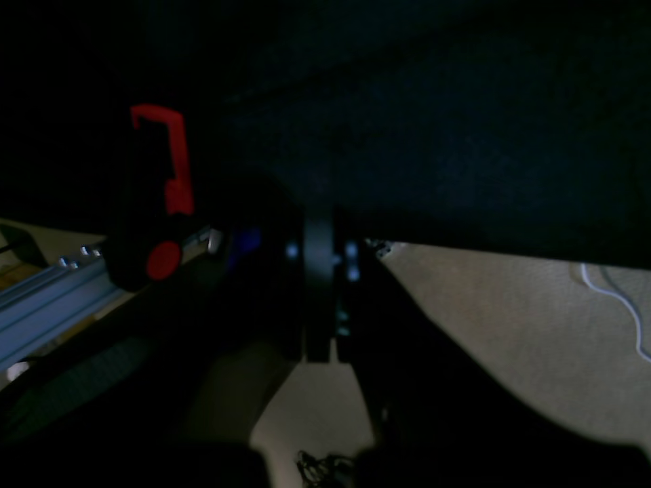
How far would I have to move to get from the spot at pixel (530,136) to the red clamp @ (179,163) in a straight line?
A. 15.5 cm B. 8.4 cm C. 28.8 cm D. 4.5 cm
A. 15.5 cm
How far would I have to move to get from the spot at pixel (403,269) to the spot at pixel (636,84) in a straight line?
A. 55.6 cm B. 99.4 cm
B. 99.4 cm
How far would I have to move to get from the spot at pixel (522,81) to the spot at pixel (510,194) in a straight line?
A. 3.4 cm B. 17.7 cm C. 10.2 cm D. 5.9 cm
A. 3.4 cm
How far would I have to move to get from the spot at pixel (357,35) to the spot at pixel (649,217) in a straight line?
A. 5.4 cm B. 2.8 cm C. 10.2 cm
C. 10.2 cm
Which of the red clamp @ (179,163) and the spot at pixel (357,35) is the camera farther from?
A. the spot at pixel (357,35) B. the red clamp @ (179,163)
B. the red clamp @ (179,163)
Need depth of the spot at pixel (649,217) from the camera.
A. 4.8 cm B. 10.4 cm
B. 10.4 cm
